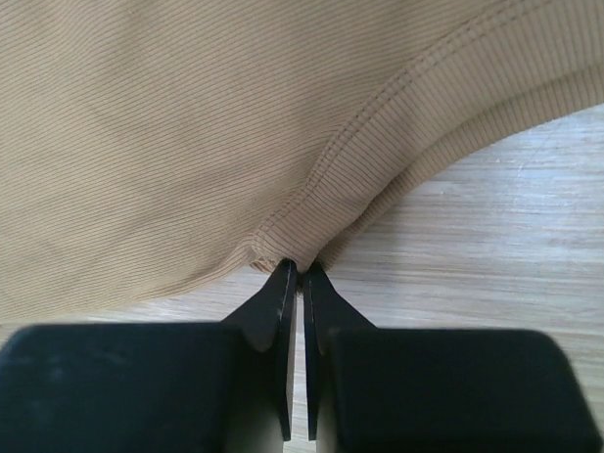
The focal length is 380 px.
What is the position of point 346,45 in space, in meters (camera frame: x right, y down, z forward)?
(0.013, -0.055, 0.115)

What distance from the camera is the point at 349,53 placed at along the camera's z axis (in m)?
0.115

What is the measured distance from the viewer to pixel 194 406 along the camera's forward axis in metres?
0.036

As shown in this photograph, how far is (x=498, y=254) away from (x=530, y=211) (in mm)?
18

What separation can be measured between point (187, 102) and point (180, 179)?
1.17 inches

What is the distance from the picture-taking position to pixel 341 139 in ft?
0.401

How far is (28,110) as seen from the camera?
15.7 cm

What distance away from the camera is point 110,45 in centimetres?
13.4

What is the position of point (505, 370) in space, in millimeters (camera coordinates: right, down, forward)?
(17, 12, 32)

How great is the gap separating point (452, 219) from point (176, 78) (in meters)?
0.107

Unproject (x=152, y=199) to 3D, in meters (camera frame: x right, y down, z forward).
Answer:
(-0.061, -0.011, 0.156)

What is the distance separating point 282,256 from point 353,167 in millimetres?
41

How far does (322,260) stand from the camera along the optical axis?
5.74 inches

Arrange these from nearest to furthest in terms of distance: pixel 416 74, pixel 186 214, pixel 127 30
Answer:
1. pixel 416 74
2. pixel 127 30
3. pixel 186 214

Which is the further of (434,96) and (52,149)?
(52,149)

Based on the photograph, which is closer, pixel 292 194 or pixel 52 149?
pixel 292 194

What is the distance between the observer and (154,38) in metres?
0.129

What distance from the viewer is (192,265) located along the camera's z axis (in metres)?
0.166

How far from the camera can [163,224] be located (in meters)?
0.160

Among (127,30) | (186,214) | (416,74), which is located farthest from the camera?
(186,214)

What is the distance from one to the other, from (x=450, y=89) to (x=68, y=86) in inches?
5.47

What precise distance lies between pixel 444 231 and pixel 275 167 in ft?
0.208
